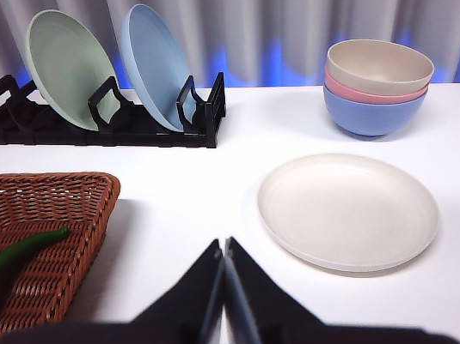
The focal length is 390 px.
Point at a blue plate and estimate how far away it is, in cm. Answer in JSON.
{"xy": [157, 64], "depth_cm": 62.6}
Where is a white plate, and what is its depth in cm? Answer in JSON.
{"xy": [346, 210], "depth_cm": 46.8}
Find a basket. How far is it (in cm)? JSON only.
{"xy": [54, 202], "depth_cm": 46.0}
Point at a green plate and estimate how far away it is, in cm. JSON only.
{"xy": [66, 69], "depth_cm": 62.3}
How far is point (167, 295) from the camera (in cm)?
9.1
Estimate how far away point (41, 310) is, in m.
0.367
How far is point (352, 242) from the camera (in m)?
0.427
